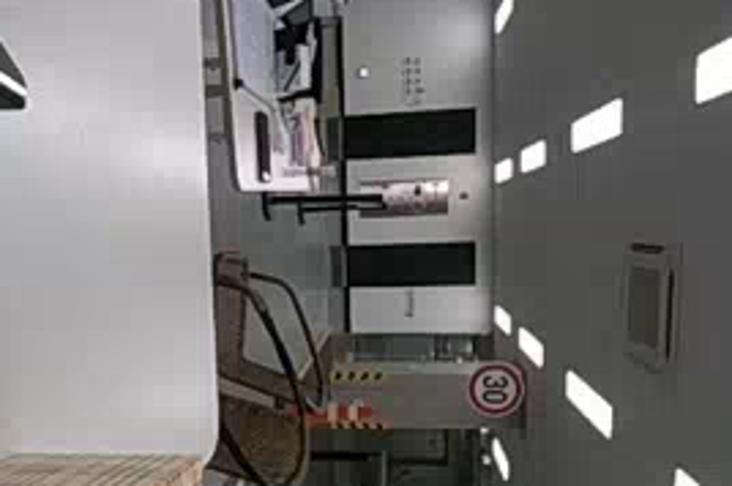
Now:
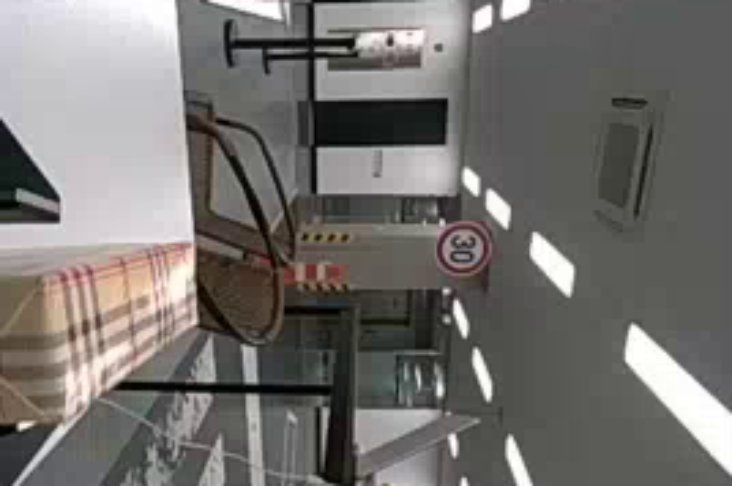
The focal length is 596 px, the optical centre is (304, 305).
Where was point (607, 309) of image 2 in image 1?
[652, 453]
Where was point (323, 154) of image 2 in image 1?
[356, 294]
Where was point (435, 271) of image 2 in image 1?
[468, 411]
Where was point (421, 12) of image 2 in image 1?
[445, 165]
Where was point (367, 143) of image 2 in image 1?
[399, 284]
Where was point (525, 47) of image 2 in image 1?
[545, 198]
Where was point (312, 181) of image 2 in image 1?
[346, 321]
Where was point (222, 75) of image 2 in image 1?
[259, 228]
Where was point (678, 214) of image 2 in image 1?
[710, 355]
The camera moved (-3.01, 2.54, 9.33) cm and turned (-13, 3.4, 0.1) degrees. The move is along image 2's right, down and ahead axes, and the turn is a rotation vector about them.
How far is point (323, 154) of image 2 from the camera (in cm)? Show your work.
Same point in image 1: (356, 294)
Lens distortion: small
Corrected for the turn = (356, 294) rotated by (13, -3.4, -0.1) degrees = (321, 156)
Parallax in x = 321 - 323 = -2 px, too small to triangulate
Estimated depth ≈ 1077.6 cm
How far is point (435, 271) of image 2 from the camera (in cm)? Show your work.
Same point in image 1: (468, 411)
Lens distortion: small
Corrected for the turn = (468, 411) rotated by (13, -3.4, -0.1) degrees = (428, 274)
Parallax in x = 428 - 435 = -7 px, too small to triangulate
Estimated depth ≈ 831.0 cm
